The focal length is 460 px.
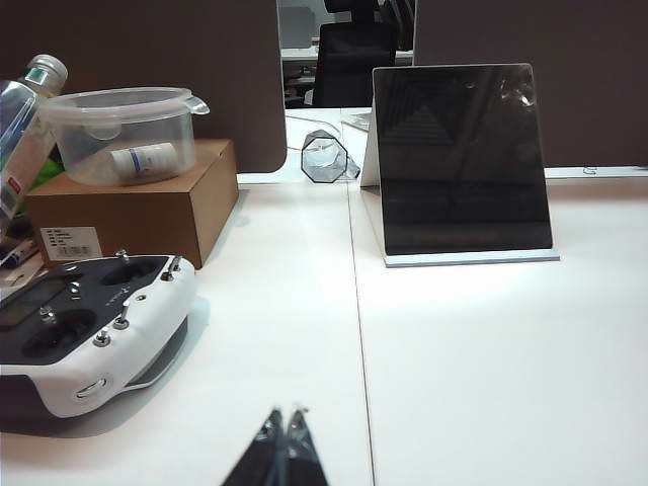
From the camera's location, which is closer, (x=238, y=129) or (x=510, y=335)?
(x=510, y=335)

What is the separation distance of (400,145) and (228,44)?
0.936 ft

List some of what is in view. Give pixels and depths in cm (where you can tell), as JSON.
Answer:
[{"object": "mirror", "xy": [461, 163]}, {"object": "controller", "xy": [82, 324], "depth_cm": 32.5}]

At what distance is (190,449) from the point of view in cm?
29.5

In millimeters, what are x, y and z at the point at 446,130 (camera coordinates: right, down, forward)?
(136, -137, 552)

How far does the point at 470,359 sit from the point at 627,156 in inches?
22.96

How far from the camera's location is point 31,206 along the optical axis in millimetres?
472

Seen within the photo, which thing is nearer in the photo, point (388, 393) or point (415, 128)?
point (388, 393)

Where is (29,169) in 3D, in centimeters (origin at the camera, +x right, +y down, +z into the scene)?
(-33.0, -8.1, 50.3)

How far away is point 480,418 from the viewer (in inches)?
12.41

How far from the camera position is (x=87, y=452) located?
11.55 inches

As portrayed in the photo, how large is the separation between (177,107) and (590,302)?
460 mm

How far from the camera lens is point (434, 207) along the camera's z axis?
1.758ft

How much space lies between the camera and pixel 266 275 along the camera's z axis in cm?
49.3

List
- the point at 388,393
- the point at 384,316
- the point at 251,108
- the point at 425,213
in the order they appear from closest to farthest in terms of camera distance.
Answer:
the point at 388,393, the point at 384,316, the point at 425,213, the point at 251,108

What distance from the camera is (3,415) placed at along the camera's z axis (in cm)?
29.6

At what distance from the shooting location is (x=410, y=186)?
54.0 cm

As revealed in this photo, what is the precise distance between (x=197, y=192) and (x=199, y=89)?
23.4cm
